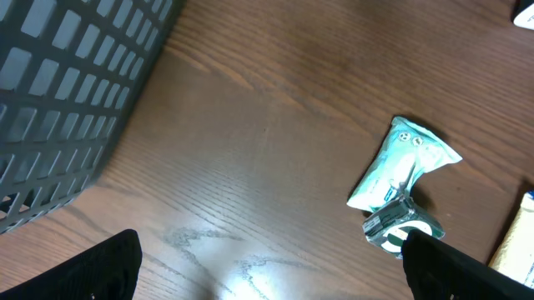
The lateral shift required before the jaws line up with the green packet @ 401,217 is 14.3 cm to the right.
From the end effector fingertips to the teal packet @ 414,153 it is 27.5 cm.
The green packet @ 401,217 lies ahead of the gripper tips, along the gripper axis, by 15.8 cm.
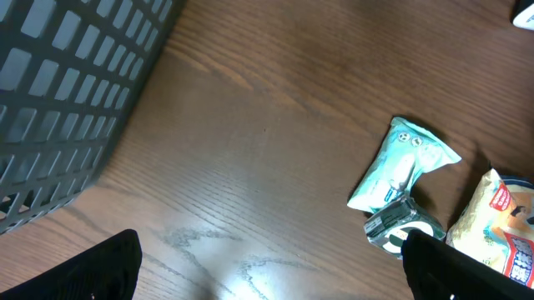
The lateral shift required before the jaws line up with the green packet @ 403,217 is 14.6 cm to the right.
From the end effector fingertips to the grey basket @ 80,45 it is 20.7 cm.
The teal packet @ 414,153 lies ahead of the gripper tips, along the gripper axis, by 20.7 cm.
